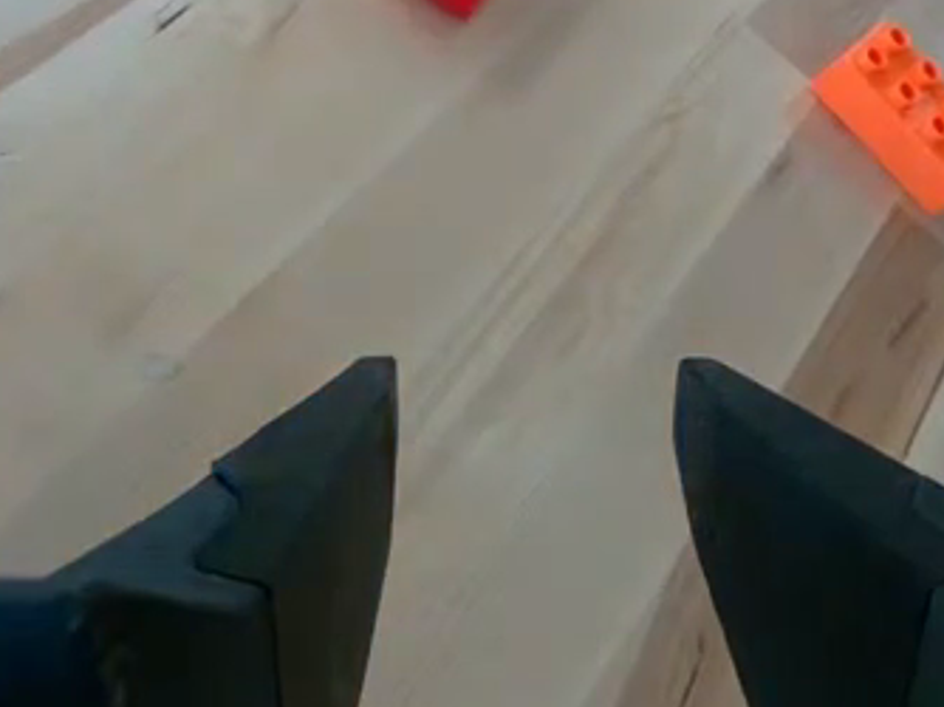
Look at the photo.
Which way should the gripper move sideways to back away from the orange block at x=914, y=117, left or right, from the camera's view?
left
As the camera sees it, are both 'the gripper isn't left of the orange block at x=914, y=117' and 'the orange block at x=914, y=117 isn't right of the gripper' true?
no
